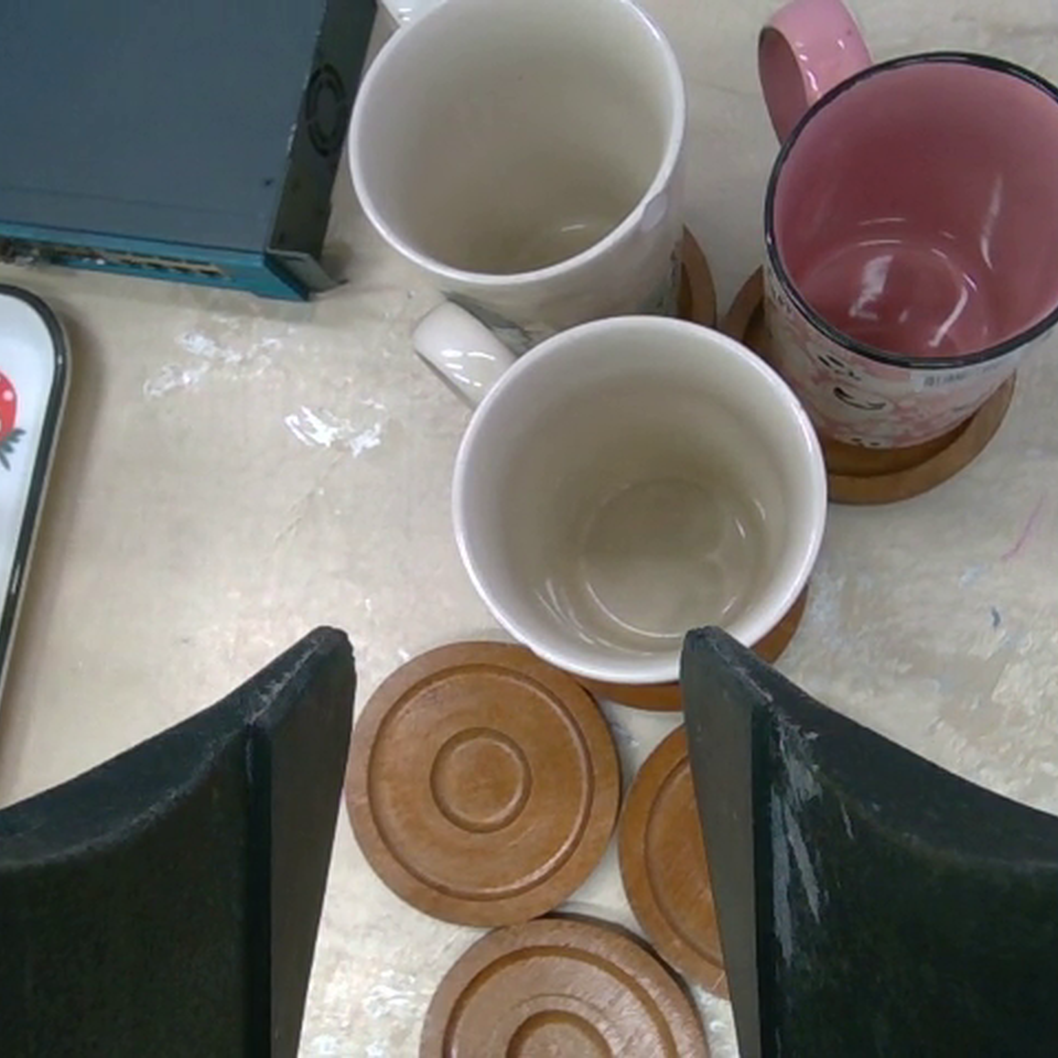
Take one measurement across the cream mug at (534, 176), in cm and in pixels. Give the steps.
True span ≈ 9.0 cm
Edges: (353, 176), (682, 176)
Span in pixels = 682 - 353 = 329 px
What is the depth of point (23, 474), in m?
0.44
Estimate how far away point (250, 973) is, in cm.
9.3
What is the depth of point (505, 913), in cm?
36.4
